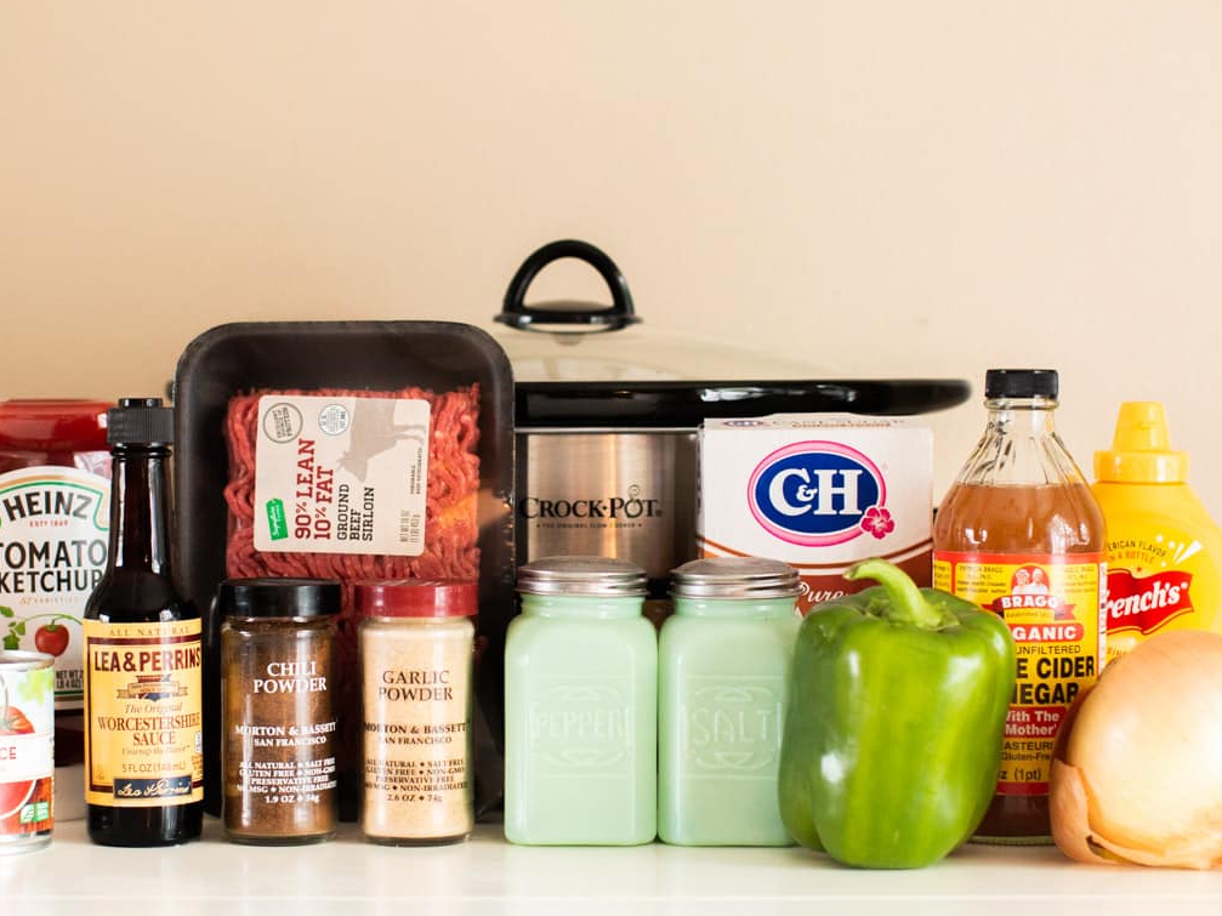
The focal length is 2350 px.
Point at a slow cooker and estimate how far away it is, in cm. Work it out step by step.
Location: (638, 414)
Edge pixels: (516, 424), (966, 392)
Size in the image = √((966 − 516)² + (424 − 392)²) = 451 px
Physical size ≈ 20.4 cm
Distance from the camera = focal length × physical size ÷ size in the image = 2350 × 20.4 ÷ 451 = 106.3 cm
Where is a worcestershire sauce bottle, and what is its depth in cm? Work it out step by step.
Location: (140, 655)
Edge pixels: (131, 398), (145, 843)
Size in the image = √((145 − 131)² + (843 − 398)²) = 445 px
Physical size ≈ 18.6 cm
Distance from the camera = focal length × physical size ÷ size in the image = 2350 × 18.6 ÷ 445 = 98.2 cm
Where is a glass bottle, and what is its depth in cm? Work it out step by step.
Location: (1028, 580)
Edge pixels: (1019, 370), (1038, 842)
Size in the image = √((1038 − 1019)² + (842 − 370)²) = 472 px
Physical size ≈ 20.1 cm
Distance from the camera = focal length × physical size ÷ size in the image = 2350 × 20.1 ÷ 472 = 100.1 cm
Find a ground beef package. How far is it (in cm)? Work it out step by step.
Location: (350, 487)
Edge pixels: (293, 325), (481, 811)
Size in the image = √((481 − 293)² + (811 − 325)²) = 521 px
Physical size ≈ 23.0 cm
Distance from the camera = focal length × physical size ÷ size in the image = 2350 × 23.0 ÷ 521 = 103.7 cm
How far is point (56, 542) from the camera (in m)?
1.034
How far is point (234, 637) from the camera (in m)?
0.979
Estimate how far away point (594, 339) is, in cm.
111.1
